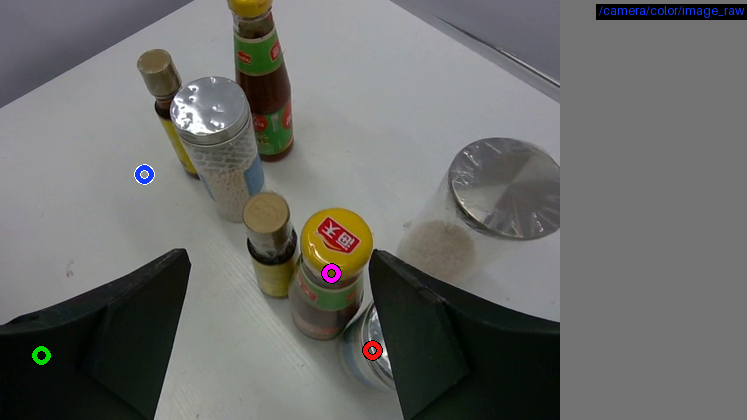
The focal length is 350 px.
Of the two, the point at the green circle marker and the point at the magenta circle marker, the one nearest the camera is the point at the green circle marker.
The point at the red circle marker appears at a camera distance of 17.5 centimetres.
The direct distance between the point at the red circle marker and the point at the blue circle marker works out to 32.5 centimetres.
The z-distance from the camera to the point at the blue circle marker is 40.2 centimetres.
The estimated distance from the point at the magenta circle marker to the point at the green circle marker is 11.3 centimetres.
